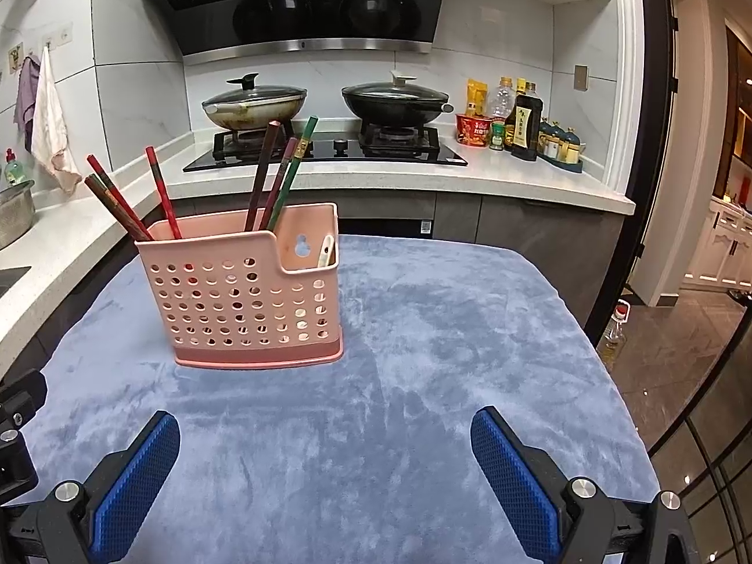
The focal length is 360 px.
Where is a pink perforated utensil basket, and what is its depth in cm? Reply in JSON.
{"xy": [238, 299], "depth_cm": 32.0}
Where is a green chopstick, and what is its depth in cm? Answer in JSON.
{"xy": [300, 144], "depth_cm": 27.9}
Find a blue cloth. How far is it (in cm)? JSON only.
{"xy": [326, 527], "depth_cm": 22.9}
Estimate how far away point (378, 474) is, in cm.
26.1
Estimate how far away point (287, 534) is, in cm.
22.5
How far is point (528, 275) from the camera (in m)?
0.488
